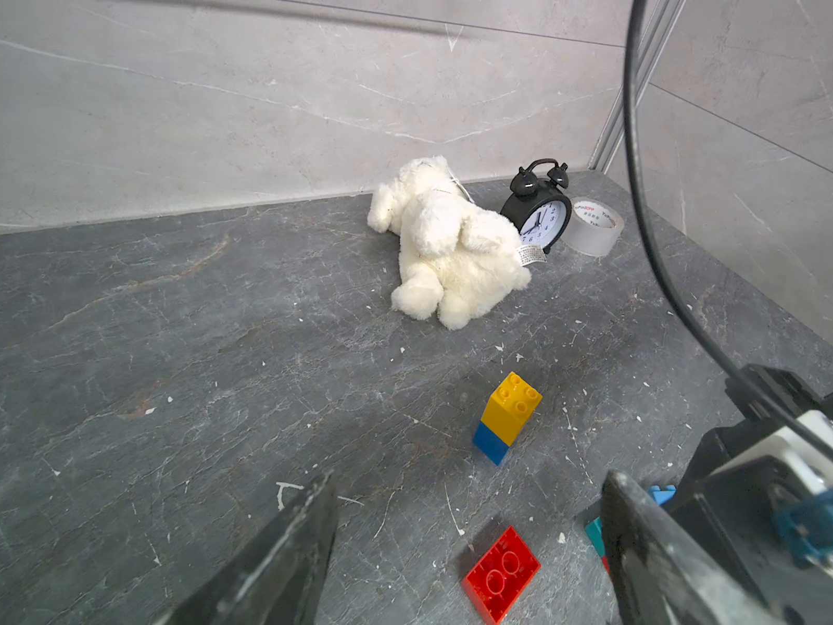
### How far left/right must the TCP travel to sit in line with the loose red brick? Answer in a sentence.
It comes to 1.0 in right.

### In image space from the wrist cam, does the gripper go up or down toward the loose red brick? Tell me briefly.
In the picture, down.

